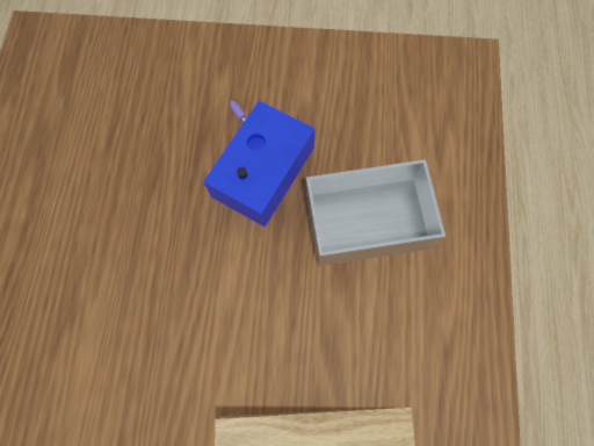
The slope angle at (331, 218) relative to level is 0°.
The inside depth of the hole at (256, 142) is 8 millimetres.
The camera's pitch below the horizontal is 72°.
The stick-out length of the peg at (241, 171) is 9 millimetres.
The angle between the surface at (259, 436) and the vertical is 79°.
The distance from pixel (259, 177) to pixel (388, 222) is 140 millimetres.
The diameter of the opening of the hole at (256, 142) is 19 millimetres.
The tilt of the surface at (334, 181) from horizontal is 89°.
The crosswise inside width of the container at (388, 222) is 73 millimetres.
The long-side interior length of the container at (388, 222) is 112 millimetres.
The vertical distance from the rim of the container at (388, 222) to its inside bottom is 43 millimetres.
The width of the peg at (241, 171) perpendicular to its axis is 10 millimetres.
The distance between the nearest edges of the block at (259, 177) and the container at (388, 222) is 19 millimetres.
